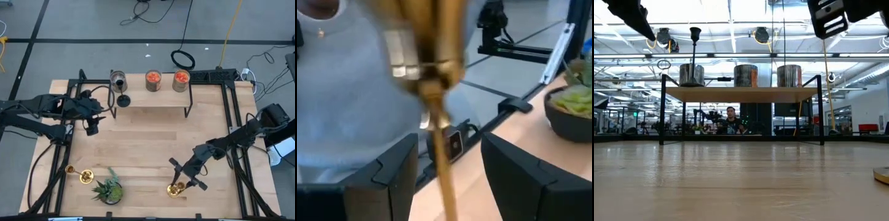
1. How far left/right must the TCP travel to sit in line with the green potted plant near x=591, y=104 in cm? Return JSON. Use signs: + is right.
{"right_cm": 20.7}
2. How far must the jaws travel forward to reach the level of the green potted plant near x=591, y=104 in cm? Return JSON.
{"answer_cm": 17.0}
